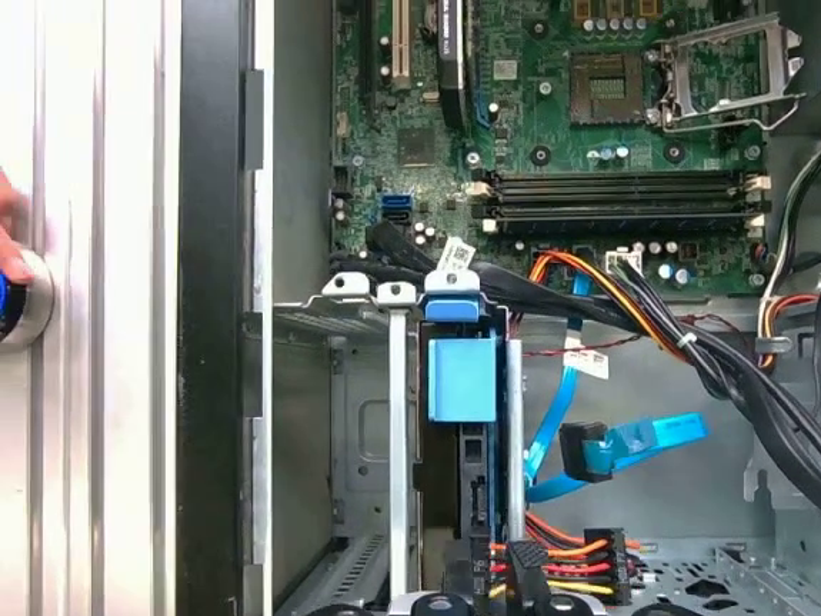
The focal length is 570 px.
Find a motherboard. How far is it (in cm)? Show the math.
Pixel: (571, 115)
Opposite edges: (334, 150), (763, 150)
Size in the image = 763 - 334 = 429 px
Physical size: about 24.2 cm
Depth = focal length * physical size / size in the image = 570 * 24.2 / 429 = 32.2 cm
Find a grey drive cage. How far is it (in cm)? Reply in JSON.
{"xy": [399, 458], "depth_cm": 18.3}
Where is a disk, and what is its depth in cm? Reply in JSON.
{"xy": [464, 378], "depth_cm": 17.9}
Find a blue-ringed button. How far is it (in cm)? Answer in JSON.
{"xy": [22, 300], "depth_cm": 33.4}
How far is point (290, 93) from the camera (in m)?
0.251
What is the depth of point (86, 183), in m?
0.357
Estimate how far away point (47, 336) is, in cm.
35.4
